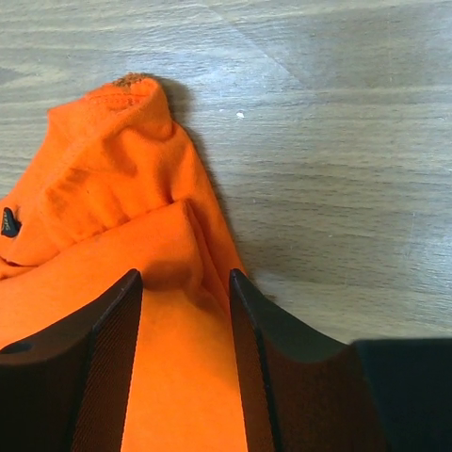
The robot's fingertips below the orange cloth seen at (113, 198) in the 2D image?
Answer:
yes
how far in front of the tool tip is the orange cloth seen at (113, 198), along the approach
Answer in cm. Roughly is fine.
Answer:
3
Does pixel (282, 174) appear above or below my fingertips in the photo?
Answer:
above
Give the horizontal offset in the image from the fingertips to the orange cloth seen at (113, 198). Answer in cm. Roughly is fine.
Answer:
3 left
